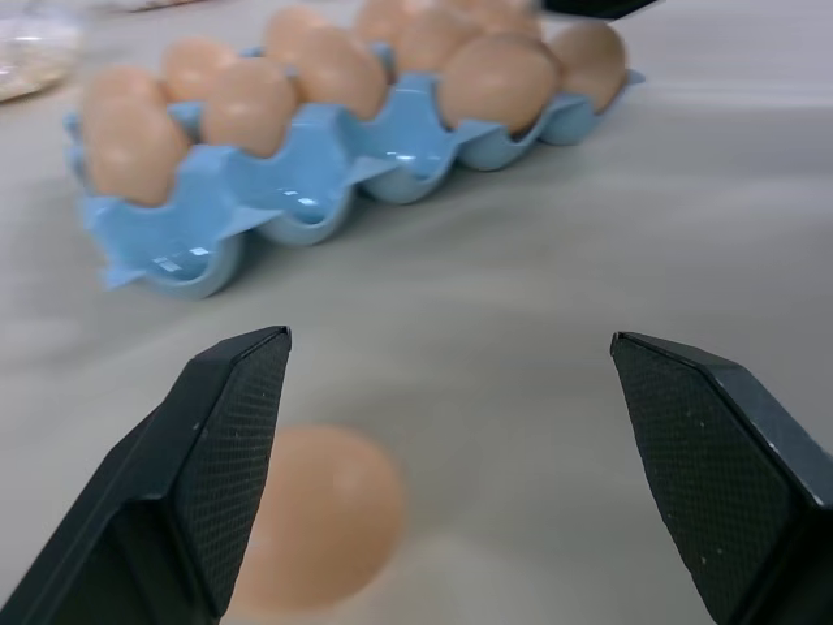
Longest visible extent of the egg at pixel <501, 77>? 5.1 centimeters
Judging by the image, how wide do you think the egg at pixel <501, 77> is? 3.6 centimeters
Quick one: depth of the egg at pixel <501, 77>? 21.3 centimeters
